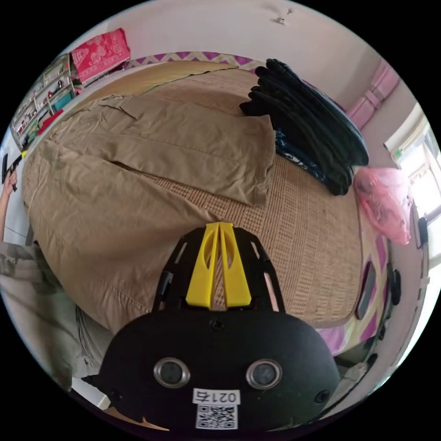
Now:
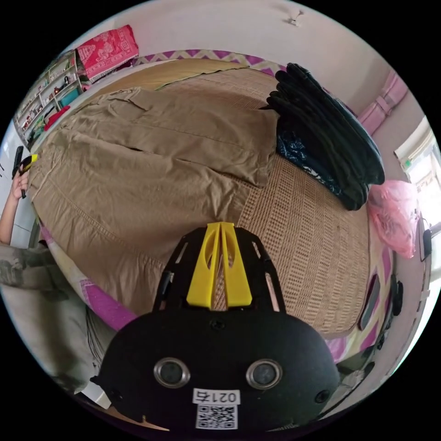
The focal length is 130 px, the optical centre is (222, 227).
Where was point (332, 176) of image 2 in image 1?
[314, 162]
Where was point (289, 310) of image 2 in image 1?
hidden
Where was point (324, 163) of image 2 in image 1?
[305, 150]
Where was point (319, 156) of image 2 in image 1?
[300, 143]
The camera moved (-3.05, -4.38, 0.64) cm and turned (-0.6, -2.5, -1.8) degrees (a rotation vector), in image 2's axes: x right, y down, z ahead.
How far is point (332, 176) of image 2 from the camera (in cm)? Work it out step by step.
In image 1: (314, 162)
Lens distortion: too large to triangulate
Estimated depth: about 31.1 cm
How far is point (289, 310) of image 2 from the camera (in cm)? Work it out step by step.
In image 1: hidden, so can't triangulate
Estimated depth: about 23.5 cm
